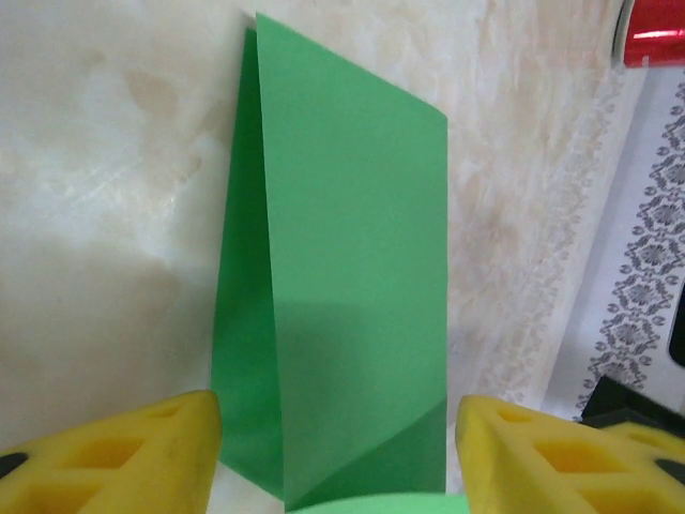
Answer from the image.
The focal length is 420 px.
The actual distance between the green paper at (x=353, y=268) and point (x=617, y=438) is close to seven centimetres.
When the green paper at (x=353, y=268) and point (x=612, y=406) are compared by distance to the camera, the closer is the green paper at (x=353, y=268).
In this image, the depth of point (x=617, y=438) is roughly seven centimetres.
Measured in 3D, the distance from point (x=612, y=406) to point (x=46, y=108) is twenty-three centimetres.
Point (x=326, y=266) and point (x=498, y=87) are fifteen centimetres apart.
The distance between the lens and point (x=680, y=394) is fifty-six centimetres.
